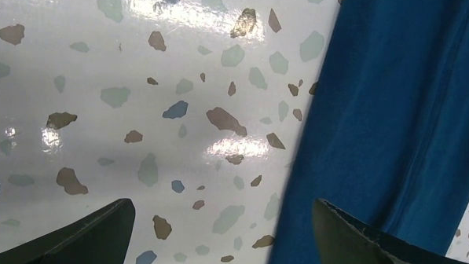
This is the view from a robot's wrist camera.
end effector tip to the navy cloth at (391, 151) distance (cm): 16.4
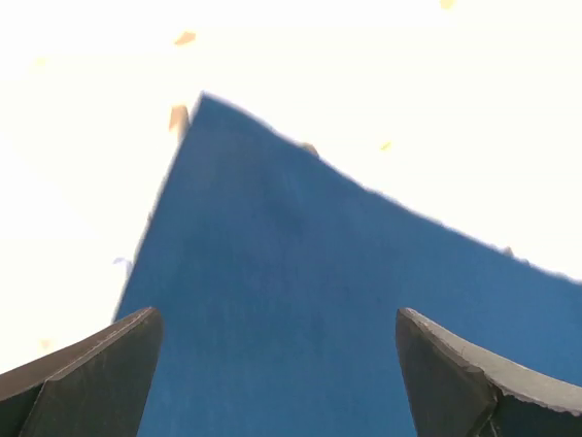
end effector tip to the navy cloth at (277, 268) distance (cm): 11.2
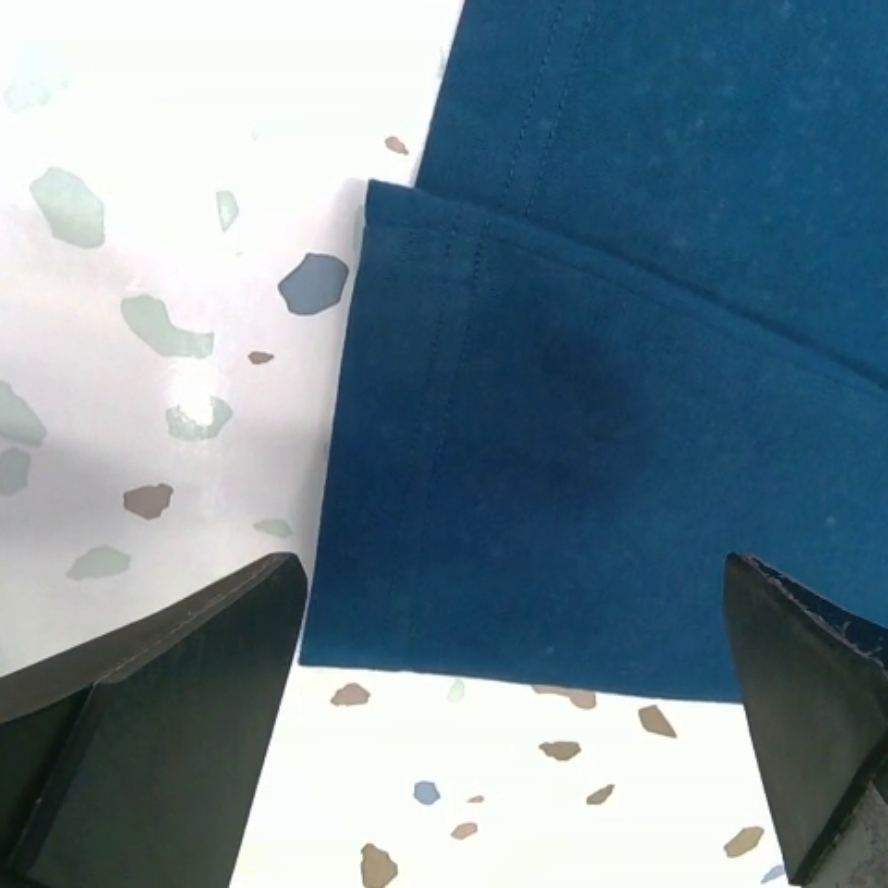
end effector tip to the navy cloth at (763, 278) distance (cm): 9.8
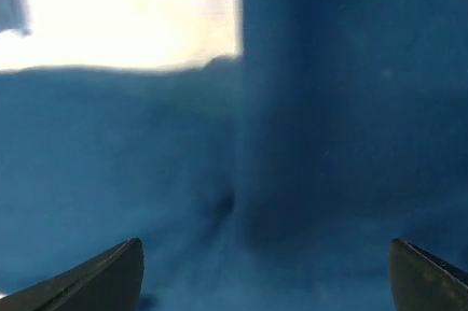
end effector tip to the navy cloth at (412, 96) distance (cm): 7.0
